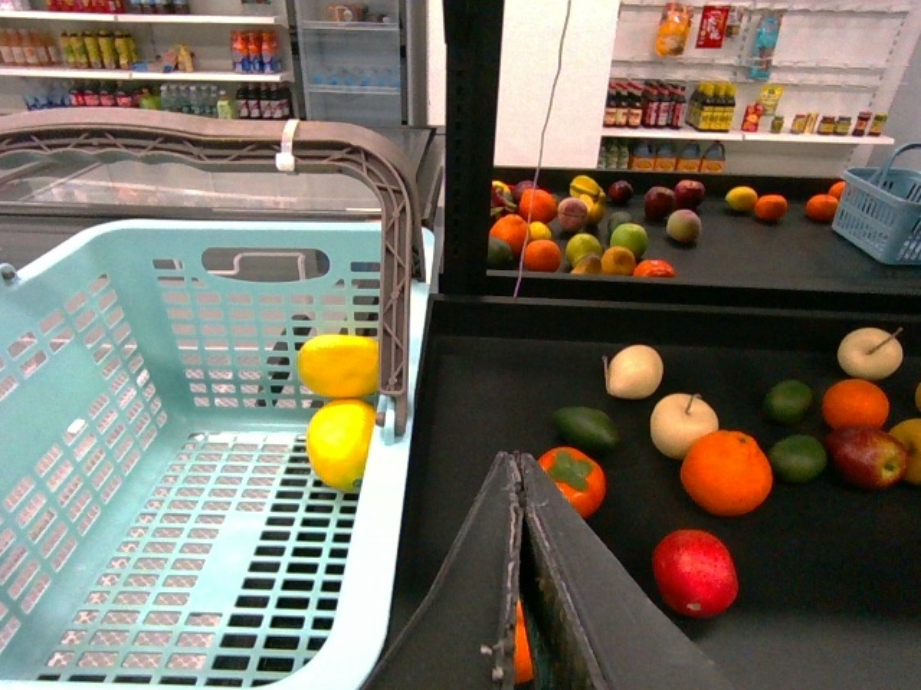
Would you say the orange at x=727, y=477 is narrower than 200 mm? (Y/N)
Answer: Y
In the photo, compared with the lemon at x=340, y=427, is the pale blue basket at x=177, y=549 down or up?
Answer: down
Should the orange at x=727, y=477 be moved right or left so that it lands in the horizontal middle of the photo?
Answer: left
Which horizontal direction does the lemon take toward the pale blue basket at x=177, y=549 in this image, right or left?
Answer: left
Is the pale blue basket at x=177, y=549 closer to the camera or farther from it than the orange at x=727, y=477?
Answer: closer
